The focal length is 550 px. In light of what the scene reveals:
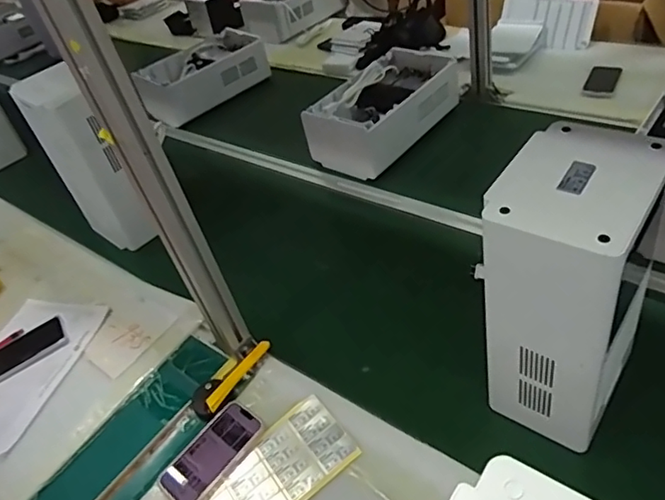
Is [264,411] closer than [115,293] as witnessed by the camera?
Yes

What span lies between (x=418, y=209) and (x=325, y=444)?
1.799 feet

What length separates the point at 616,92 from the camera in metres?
1.244

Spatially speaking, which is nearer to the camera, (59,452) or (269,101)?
(59,452)

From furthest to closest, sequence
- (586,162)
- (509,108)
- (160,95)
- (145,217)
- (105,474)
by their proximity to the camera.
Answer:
(160,95) → (509,108) → (145,217) → (105,474) → (586,162)

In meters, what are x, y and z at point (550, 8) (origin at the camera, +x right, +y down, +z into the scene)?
(0.595, -0.661, 1.447)

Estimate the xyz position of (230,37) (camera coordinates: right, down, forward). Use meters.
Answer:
(-0.316, -0.661, 1.679)

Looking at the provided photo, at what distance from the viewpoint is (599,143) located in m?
0.584

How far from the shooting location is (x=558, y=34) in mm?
1442

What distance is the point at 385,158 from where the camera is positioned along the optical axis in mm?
1186

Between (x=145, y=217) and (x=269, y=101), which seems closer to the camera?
(x=145, y=217)

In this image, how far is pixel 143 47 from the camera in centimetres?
207.0

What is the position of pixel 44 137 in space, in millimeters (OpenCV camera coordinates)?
(-526, -207, 1001)

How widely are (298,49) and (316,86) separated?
0.205 meters

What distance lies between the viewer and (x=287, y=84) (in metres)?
1.690

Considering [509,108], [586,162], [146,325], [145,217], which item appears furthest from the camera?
[509,108]

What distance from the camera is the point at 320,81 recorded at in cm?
171.0

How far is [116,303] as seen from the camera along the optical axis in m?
1.043

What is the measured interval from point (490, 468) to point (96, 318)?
0.862 meters

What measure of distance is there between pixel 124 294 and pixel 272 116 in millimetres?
846

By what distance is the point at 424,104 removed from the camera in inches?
48.07

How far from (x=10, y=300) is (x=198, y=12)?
130.3cm

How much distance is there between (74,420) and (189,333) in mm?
214
